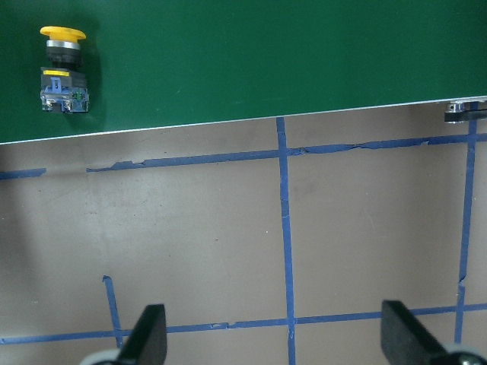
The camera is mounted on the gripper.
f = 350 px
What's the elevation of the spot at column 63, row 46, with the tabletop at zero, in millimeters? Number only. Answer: 88
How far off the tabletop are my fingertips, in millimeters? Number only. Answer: 297
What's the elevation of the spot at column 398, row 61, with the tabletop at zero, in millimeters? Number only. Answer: 73
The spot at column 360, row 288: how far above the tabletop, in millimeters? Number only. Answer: 0
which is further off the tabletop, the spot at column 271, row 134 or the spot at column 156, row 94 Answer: spot at column 156, row 94
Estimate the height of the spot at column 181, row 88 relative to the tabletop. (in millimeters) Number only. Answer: 73
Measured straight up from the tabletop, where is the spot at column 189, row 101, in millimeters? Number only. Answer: 74
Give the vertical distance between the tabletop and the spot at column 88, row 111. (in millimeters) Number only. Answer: 74
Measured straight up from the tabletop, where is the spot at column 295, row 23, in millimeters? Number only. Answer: 71
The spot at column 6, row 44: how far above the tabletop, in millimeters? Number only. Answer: 69
